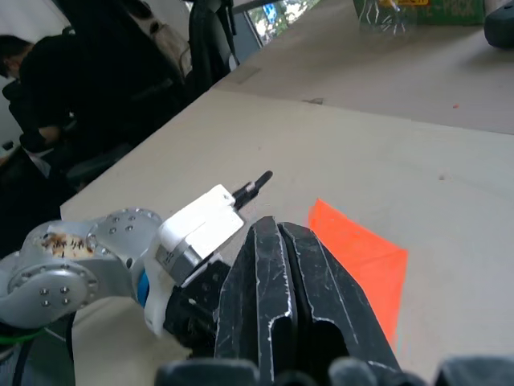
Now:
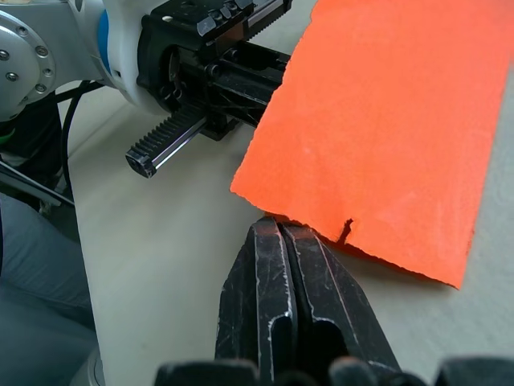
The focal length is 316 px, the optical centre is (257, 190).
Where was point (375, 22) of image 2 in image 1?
hidden
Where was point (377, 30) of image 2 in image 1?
hidden
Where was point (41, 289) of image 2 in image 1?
out of view
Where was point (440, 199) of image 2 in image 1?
out of view
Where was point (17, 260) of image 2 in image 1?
out of view
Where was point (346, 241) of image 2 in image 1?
out of view
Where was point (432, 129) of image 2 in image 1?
hidden
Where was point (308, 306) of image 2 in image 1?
on the gripper
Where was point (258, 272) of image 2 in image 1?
on the gripper
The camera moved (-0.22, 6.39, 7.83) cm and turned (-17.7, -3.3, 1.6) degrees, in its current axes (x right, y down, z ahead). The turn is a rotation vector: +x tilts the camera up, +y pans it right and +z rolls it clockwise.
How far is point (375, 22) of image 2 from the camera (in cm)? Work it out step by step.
Match in image 1: hidden, so can't triangulate
Depth by eye ≈ 13.3 cm
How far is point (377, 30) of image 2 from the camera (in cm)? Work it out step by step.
Match in image 1: hidden, so can't triangulate
Depth by eye ≈ 13.0 cm
